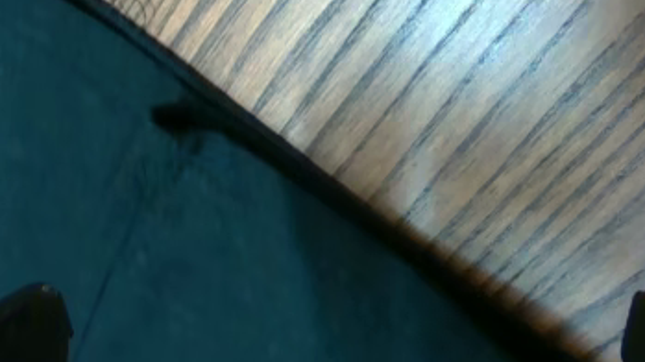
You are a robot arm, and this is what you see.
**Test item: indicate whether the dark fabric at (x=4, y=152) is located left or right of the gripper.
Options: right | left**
left

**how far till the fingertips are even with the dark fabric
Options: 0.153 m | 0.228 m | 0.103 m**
0.103 m

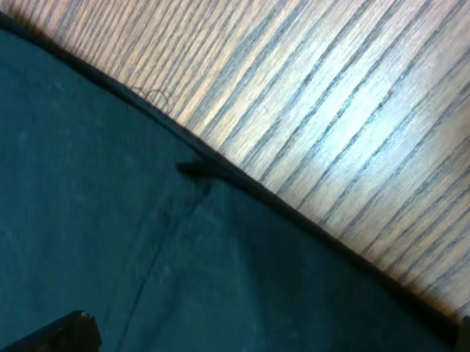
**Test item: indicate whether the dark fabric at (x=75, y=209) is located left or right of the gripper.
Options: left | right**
left

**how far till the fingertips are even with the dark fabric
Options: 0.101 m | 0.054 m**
0.101 m

